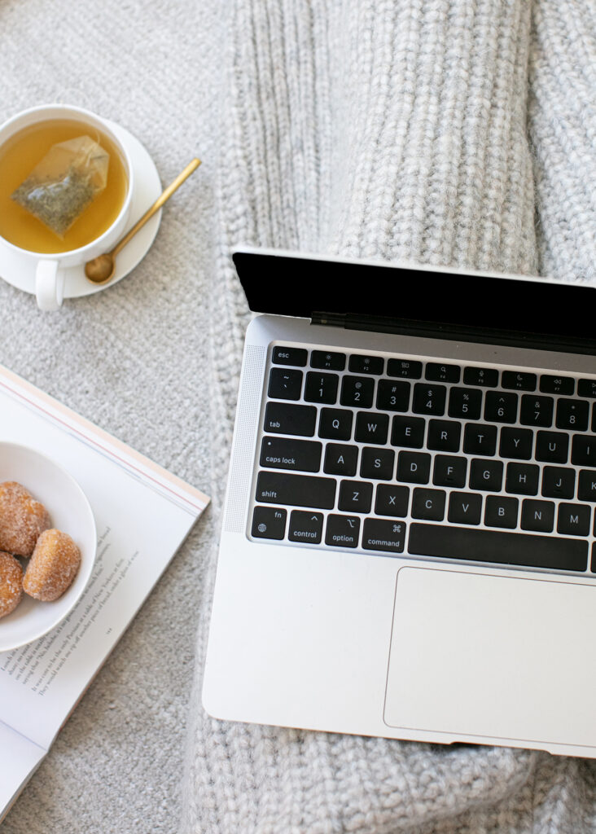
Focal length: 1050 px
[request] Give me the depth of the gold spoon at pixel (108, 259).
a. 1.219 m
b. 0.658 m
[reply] b
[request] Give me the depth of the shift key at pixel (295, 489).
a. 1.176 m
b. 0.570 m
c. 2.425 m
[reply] b
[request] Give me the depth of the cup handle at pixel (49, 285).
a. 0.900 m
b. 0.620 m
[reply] b
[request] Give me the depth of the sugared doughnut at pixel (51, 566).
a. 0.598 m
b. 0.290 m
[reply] a
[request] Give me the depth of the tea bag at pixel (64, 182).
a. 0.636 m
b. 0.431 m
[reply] a
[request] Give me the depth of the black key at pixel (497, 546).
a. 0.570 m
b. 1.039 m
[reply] a
